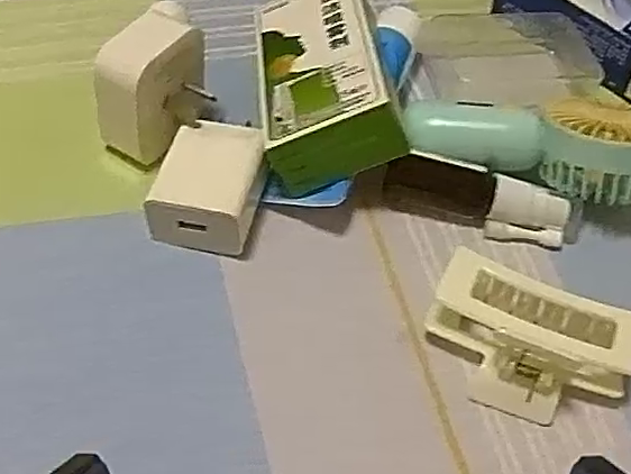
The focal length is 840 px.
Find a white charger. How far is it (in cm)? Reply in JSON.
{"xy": [147, 69], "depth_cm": 33.6}
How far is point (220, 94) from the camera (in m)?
0.414
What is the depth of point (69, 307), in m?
0.326
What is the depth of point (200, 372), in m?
0.317
